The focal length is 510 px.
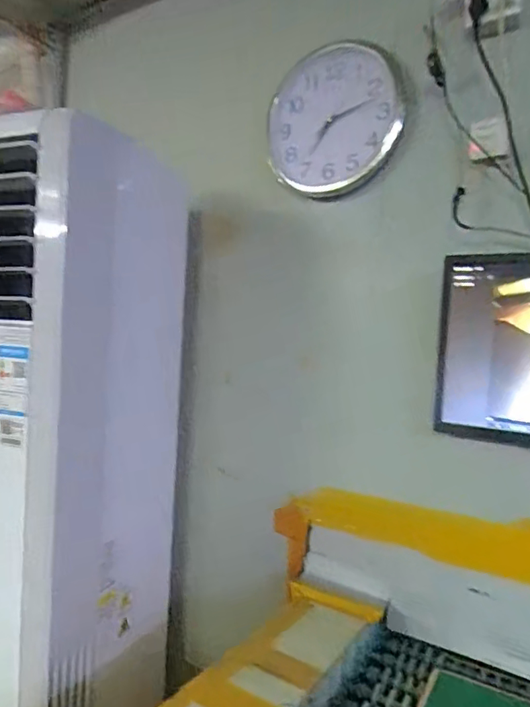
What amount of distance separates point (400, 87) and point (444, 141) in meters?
0.121

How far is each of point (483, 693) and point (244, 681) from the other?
43.9cm

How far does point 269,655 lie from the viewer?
76.1 cm

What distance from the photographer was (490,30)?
812 mm

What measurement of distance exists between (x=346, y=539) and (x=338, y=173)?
2.374 ft

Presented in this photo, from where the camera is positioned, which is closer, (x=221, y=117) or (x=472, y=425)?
(x=472, y=425)

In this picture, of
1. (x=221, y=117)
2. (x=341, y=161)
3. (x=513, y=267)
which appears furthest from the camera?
(x=221, y=117)

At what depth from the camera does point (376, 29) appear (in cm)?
98.6

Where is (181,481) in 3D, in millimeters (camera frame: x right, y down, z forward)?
(-220, 339, 1326)

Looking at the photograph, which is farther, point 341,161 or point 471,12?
point 341,161

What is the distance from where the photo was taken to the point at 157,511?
131.1cm

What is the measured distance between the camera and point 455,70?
86.1 cm

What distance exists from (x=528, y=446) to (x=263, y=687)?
54.4 cm

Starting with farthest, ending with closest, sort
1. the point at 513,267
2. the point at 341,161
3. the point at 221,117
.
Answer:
the point at 221,117 > the point at 341,161 > the point at 513,267

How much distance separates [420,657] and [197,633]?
1.669 ft

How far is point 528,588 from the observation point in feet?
2.783

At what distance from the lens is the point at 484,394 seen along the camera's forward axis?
836 mm

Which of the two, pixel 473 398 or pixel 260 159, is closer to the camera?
pixel 473 398

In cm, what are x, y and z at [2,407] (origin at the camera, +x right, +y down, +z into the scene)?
(-41.8, 8.7, 80.3)

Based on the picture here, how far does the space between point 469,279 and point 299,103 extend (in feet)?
1.579

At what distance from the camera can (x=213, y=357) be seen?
136.2cm

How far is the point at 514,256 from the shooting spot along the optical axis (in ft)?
2.574

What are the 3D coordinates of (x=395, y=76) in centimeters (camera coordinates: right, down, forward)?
(23.0, -48.6, 92.2)
